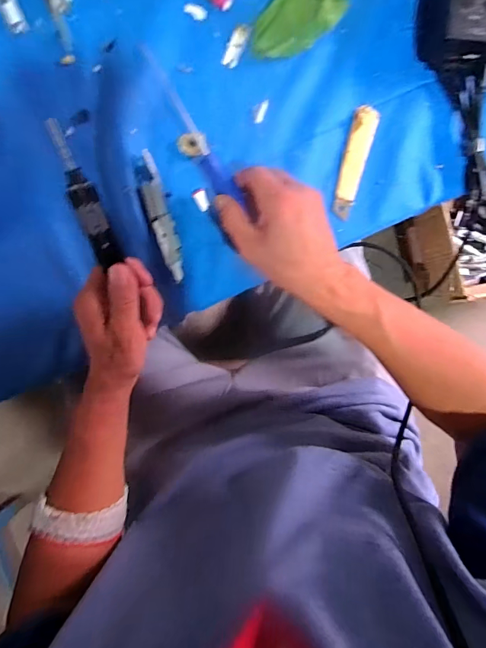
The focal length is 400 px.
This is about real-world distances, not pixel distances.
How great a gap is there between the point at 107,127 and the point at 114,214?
83 mm

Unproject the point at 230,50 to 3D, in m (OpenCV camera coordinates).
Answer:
(-0.012, -0.268, 0.387)

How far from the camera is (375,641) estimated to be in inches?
8.10

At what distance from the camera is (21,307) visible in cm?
40.1

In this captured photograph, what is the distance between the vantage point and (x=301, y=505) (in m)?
0.314

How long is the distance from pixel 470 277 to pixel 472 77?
70.1cm

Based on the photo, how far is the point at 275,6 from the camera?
0.372 metres

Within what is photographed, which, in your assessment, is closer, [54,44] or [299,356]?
[54,44]

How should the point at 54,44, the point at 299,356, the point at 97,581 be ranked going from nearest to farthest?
the point at 97,581 < the point at 54,44 < the point at 299,356

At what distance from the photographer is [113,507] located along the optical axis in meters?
0.381

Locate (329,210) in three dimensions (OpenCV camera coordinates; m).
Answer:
(0.088, -0.116, 0.404)

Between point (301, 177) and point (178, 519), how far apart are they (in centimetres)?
36.0

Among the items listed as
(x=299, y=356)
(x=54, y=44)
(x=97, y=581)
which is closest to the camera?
(x=97, y=581)

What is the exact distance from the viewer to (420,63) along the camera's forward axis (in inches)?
15.61

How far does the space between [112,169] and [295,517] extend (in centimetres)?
35.3

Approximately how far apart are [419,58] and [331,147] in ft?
0.410

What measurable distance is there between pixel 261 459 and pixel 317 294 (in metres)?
0.187

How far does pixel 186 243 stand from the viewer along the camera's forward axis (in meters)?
0.392

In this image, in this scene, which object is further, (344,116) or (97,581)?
(344,116)

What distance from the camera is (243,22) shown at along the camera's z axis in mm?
386

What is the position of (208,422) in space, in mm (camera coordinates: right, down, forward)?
(-44, 124, 498)

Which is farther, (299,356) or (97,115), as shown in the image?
(299,356)

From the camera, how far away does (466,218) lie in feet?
3.255
